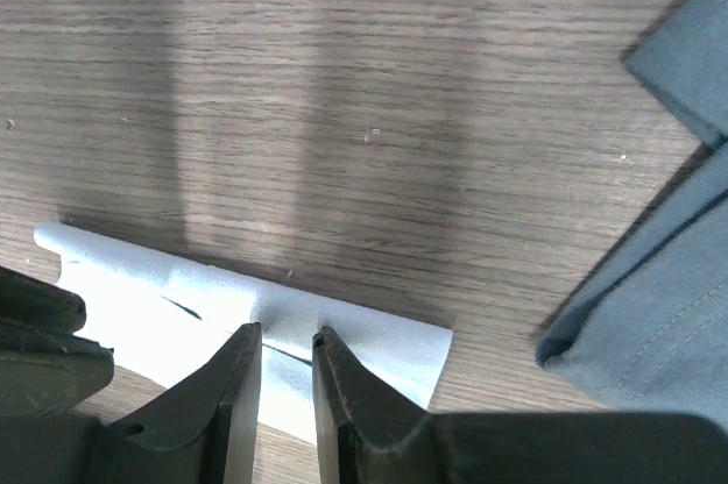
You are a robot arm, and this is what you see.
> What's the sideways correction so the jaws line up with the dark blue-grey garment located at x=668, y=339? Tell me briefly.
From here, 9.1cm to the right.
> How far into the scene is the dark blue-grey garment located at x=668, y=339, counting from the camera? Tell me briefly.
11.7cm.
